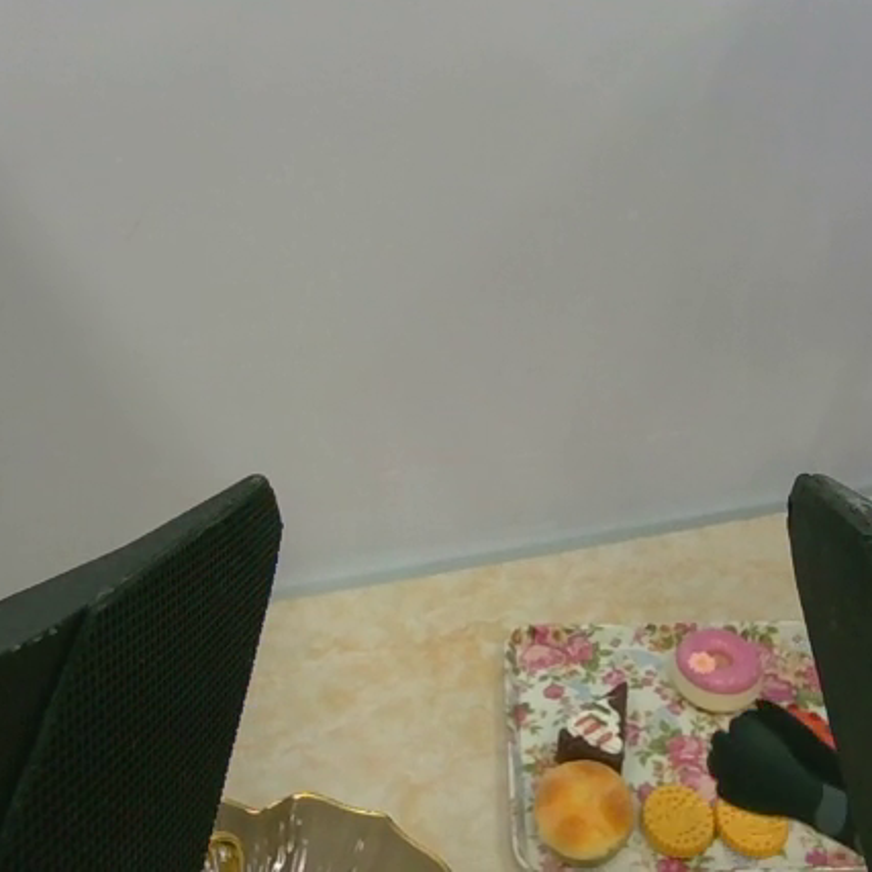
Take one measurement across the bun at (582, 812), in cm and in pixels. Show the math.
Real size ≈ 6.3 cm
Edges: (534, 812), (634, 812)
Size in pixels = 634 - 534 = 100 px
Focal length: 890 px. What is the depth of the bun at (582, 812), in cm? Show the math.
Distance = focal length * real size / size in pixels = 890 * 6.3 / 100 = 56.1 cm
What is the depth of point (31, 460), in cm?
66.3
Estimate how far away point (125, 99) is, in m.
0.565
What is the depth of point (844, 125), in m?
0.738
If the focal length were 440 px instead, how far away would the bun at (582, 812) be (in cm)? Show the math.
Distance = focal length * real size / size in pixels = 440 * 6.3 / 100 = 27.7 cm
